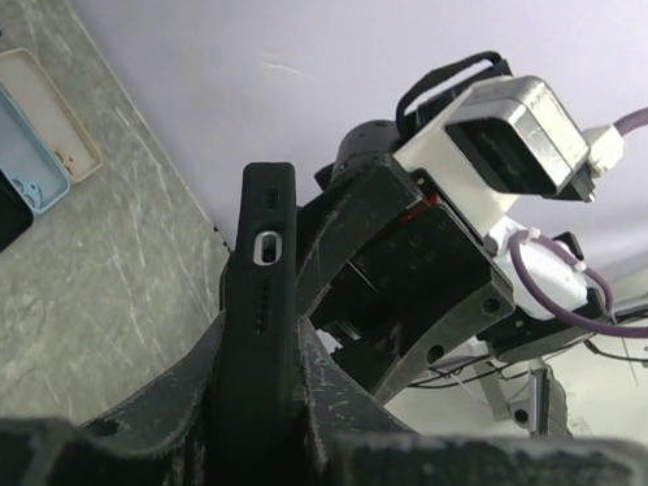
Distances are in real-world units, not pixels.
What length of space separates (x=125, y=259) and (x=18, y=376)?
8.19 inches

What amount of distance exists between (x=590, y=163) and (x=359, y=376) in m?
0.13

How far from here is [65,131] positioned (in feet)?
2.06

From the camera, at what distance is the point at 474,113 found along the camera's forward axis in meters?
0.23

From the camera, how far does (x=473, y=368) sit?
983 millimetres

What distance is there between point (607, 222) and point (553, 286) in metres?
0.47

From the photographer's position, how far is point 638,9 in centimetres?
73.6

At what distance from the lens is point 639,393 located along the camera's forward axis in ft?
3.75

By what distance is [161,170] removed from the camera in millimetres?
787

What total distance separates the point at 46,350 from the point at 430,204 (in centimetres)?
41.2

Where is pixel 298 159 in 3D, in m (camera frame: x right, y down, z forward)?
(-0.041, -0.127, 0.857)

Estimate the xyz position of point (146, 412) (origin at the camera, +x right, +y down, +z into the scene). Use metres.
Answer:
(-0.026, 0.025, 0.080)

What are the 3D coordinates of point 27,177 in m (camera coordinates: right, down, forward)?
(-0.299, -0.066, 0.548)

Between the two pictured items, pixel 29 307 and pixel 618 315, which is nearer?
pixel 29 307

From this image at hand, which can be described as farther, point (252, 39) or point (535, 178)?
point (252, 39)

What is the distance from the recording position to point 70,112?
64.6 cm

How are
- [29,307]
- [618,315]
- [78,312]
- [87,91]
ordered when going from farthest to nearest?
[618,315] > [87,91] > [78,312] > [29,307]

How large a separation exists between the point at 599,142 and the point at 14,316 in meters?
0.47

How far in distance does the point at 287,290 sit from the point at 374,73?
0.73 meters

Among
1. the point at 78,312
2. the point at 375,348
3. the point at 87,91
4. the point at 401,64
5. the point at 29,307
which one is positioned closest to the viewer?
the point at 375,348

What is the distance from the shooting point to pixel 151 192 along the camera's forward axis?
745 mm

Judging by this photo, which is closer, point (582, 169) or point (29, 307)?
point (582, 169)

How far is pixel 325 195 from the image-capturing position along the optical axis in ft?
0.79
